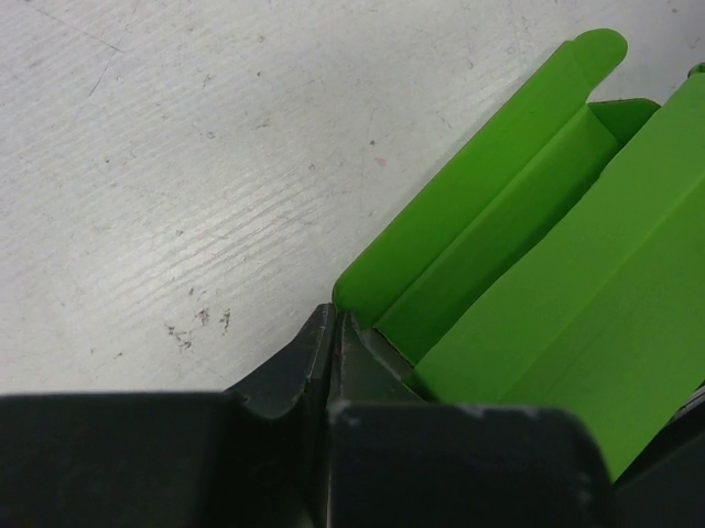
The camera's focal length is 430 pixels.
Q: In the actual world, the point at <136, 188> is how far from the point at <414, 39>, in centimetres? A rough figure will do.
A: 11 cm
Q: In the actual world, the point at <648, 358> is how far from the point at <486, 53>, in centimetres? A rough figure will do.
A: 12 cm
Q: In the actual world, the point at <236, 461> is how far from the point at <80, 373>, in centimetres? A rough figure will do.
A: 14 cm
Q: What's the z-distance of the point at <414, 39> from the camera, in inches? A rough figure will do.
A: 6 in
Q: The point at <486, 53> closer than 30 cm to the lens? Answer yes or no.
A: yes
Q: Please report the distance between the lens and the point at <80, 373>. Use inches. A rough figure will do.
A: 6 in
